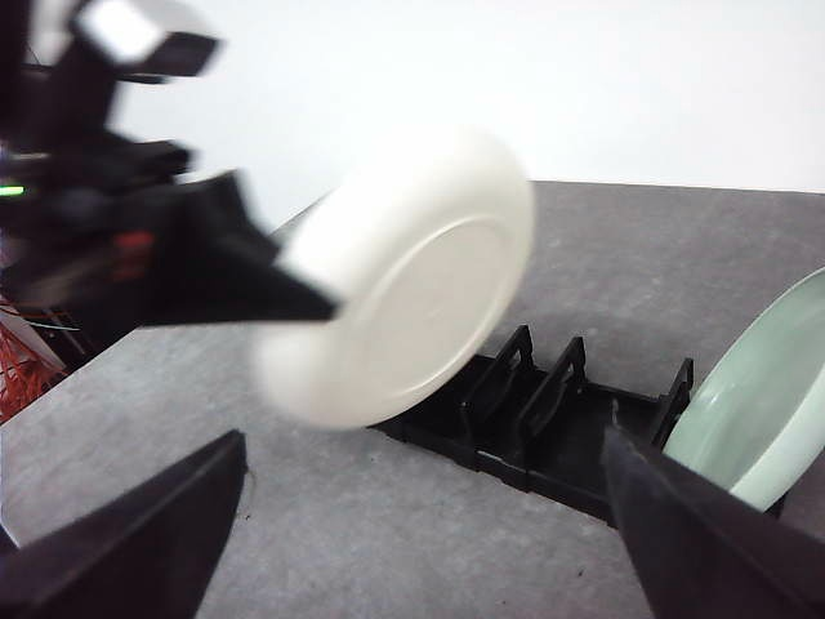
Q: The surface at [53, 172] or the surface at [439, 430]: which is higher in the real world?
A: surface at [53, 172]
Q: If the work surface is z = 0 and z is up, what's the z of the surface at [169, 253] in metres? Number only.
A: 0.309
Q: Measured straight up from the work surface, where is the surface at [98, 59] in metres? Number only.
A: 0.383
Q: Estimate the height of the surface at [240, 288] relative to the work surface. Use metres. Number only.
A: 0.283
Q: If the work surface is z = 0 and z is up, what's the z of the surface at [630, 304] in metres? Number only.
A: 0.000
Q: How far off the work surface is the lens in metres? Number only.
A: 0.397
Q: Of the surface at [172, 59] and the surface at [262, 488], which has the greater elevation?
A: surface at [172, 59]
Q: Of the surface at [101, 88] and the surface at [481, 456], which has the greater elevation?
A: surface at [101, 88]
